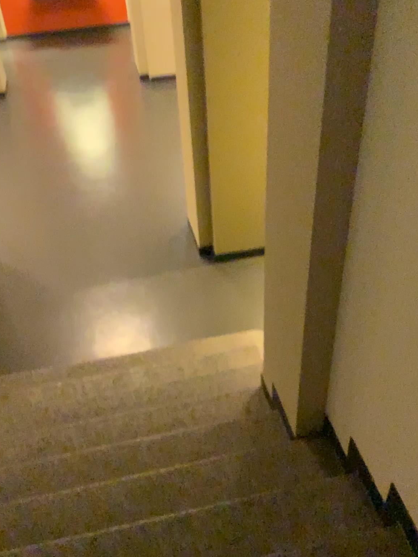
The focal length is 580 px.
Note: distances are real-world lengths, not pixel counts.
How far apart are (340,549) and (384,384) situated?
1.91 feet

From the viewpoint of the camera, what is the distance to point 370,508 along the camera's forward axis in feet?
6.91

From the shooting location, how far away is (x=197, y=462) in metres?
2.56

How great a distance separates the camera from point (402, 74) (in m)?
1.42

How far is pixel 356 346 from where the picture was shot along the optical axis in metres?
2.05

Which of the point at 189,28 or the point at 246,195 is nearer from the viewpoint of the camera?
the point at 189,28

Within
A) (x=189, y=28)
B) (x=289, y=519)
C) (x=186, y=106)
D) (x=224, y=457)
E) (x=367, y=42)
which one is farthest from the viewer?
(x=186, y=106)

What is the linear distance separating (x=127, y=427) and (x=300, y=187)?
5.53ft

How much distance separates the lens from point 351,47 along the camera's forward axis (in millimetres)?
1559

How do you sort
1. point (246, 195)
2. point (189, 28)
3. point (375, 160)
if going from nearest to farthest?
point (375, 160)
point (189, 28)
point (246, 195)

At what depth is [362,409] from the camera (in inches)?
82.4

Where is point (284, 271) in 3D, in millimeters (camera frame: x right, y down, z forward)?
(303, -29, 2330)

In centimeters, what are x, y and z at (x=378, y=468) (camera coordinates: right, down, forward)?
(60, 67, 203)

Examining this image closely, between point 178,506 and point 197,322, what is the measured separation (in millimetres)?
2323

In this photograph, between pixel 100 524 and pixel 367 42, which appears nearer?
pixel 367 42

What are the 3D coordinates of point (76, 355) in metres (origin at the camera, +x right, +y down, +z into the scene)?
(-0.98, 0.56, 4.24)

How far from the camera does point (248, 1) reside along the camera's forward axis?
3.78 m

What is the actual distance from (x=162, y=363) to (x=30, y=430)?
1.06m

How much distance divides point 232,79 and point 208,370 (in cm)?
206

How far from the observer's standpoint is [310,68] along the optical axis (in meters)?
1.68

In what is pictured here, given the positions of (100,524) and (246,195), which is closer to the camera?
(100,524)

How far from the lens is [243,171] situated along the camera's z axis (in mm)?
4614

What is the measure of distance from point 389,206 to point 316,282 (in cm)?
54
